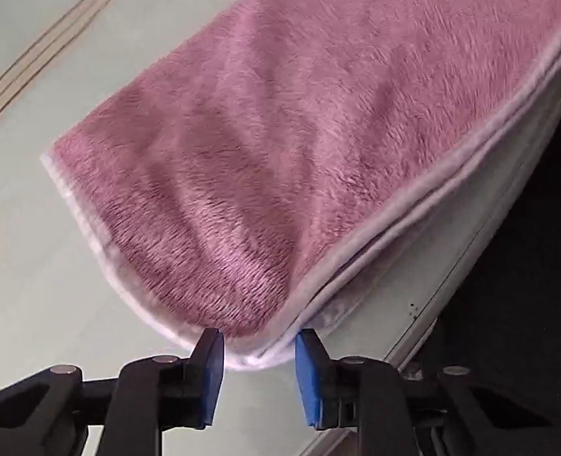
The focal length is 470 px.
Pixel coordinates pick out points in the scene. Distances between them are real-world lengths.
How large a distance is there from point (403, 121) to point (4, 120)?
26.2 centimetres

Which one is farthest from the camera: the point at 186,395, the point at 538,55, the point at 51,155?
the point at 51,155

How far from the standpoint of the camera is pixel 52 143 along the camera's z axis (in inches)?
10.26

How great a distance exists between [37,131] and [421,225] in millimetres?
235

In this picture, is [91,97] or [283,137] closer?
[283,137]

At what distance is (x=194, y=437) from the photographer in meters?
0.172

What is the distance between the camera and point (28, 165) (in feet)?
0.845

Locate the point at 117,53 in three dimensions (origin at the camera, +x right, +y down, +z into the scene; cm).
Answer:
(-10.5, -11.4, 28.2)

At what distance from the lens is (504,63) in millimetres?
202

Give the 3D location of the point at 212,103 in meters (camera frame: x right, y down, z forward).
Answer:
(-0.033, -0.061, 0.226)

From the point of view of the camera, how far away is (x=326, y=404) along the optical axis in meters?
0.100

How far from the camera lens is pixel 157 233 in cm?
19.7

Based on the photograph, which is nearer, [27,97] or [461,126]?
[461,126]

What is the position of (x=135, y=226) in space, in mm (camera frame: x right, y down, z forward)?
(-63, -1, 201)

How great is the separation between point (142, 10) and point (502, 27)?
0.234m

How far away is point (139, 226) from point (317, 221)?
0.254 ft

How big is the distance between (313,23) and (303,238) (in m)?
0.126

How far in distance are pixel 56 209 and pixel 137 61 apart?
106 millimetres

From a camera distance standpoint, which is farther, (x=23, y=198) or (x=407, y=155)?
(x=23, y=198)

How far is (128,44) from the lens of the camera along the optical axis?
0.932 ft

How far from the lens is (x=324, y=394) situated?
10.1 centimetres

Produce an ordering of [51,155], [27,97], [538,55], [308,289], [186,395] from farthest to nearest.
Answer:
1. [27,97]
2. [51,155]
3. [538,55]
4. [308,289]
5. [186,395]

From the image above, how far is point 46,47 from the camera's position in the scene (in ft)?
1.014
